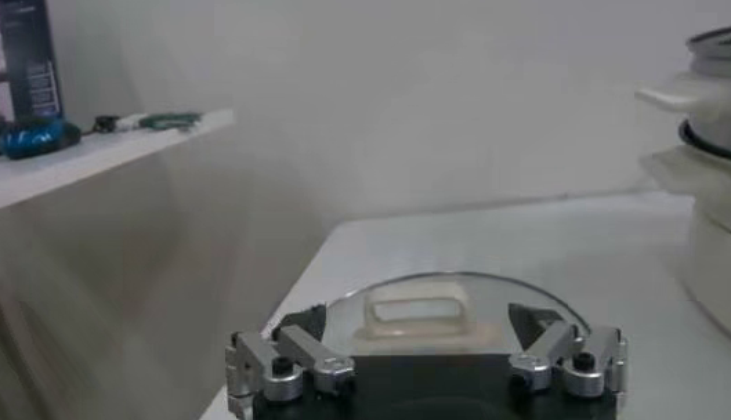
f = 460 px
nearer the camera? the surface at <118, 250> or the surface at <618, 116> the surface at <618, 116>
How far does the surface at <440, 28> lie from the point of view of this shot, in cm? about 61.2 centimeters
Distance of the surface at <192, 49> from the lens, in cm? about 70.0 centimeters
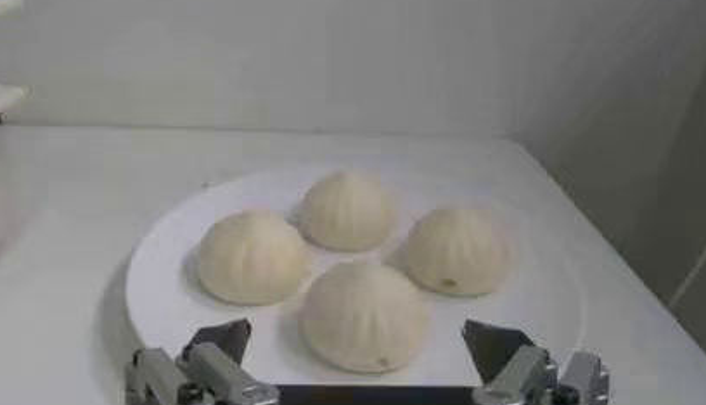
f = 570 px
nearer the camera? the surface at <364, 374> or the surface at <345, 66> the surface at <364, 374>
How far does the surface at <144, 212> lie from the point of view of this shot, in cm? about 50.7 centimeters
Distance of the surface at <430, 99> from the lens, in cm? about 70.2 centimeters
